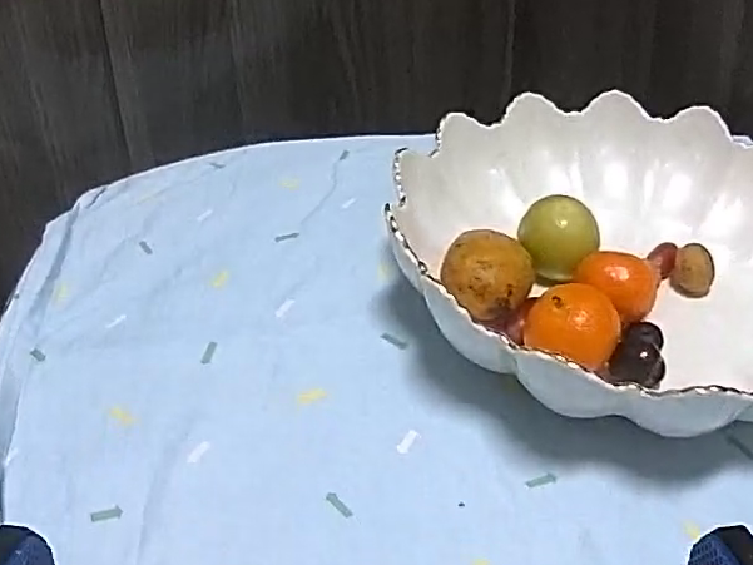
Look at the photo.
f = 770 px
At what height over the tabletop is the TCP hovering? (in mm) Approx. 154 millimeters.
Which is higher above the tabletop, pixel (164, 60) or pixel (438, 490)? Pixel (164, 60).
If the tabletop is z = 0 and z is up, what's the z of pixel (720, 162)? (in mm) Approx. 48 millimeters.
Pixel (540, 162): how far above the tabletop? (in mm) Approx. 35 millimeters.
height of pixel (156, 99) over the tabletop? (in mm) Approx. 36 millimeters.
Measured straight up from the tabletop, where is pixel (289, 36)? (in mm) Approx. 58 millimeters.
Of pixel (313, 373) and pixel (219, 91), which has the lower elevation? Pixel (313, 373).
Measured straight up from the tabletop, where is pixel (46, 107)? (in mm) Approx. 59 millimeters.
